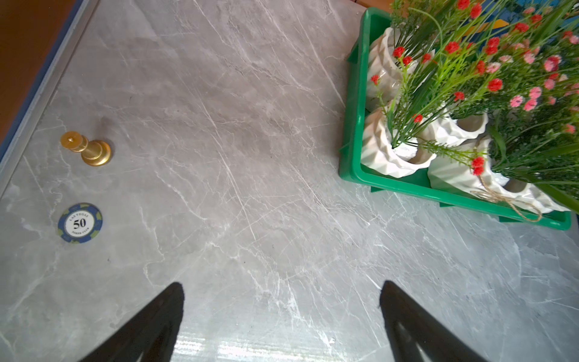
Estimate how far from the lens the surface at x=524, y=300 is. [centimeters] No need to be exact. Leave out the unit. 34
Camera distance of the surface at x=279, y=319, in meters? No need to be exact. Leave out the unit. 0.25
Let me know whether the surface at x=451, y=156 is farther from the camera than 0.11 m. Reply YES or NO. YES
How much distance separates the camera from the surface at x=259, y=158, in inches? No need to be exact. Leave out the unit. 11
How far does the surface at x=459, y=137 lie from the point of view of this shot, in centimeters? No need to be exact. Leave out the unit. 27
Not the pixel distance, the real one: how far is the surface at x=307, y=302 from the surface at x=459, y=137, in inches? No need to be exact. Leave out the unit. 11
